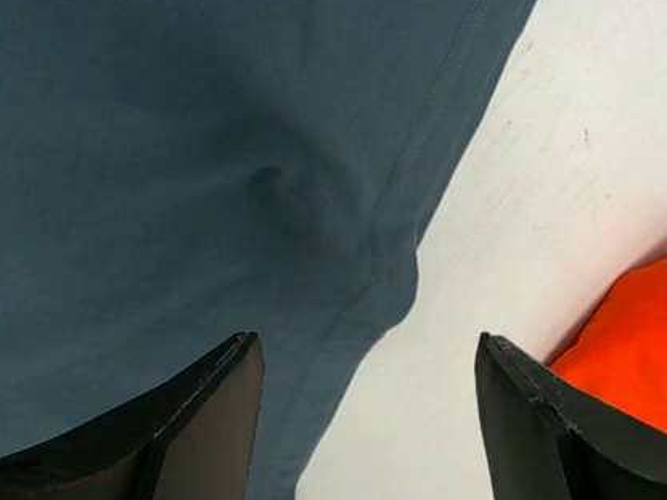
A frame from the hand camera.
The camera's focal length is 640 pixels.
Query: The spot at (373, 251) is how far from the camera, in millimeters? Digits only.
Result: 263
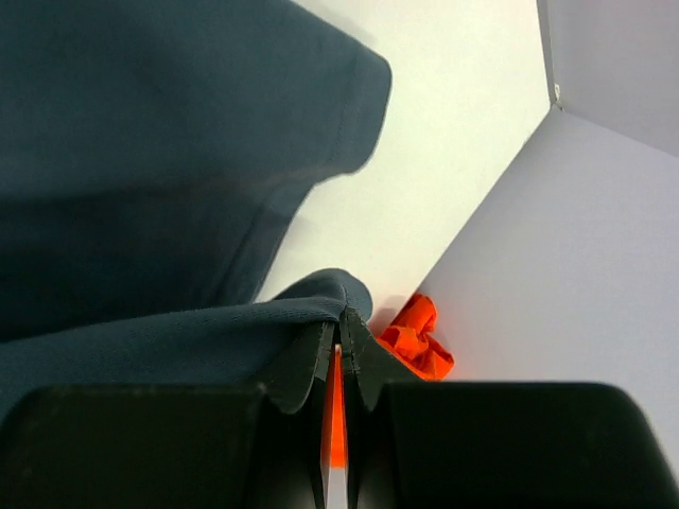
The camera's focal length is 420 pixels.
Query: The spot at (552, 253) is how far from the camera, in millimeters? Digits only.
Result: 413
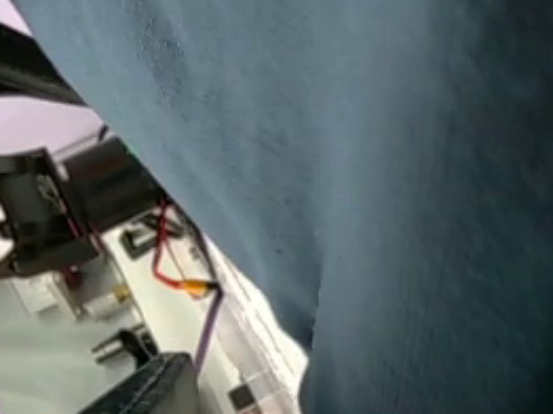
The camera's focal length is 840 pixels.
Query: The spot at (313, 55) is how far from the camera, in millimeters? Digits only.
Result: 97
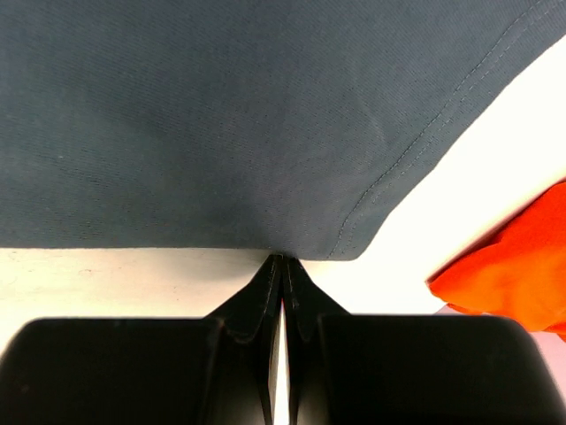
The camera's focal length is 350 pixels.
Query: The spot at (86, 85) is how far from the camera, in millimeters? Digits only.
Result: 70
